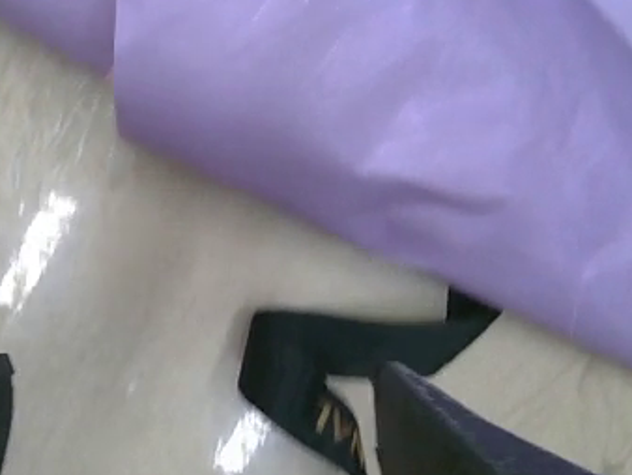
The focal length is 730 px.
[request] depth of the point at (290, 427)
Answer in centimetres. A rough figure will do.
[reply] Looks like 24 cm.
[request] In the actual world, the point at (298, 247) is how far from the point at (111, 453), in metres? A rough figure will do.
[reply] The distance is about 0.10 m.
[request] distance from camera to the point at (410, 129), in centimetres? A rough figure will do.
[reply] Around 21 cm.
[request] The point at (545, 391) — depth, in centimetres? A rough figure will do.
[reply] 29 cm.
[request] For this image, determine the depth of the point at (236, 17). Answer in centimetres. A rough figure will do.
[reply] Maybe 18 cm.
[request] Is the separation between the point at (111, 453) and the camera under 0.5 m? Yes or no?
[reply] Yes
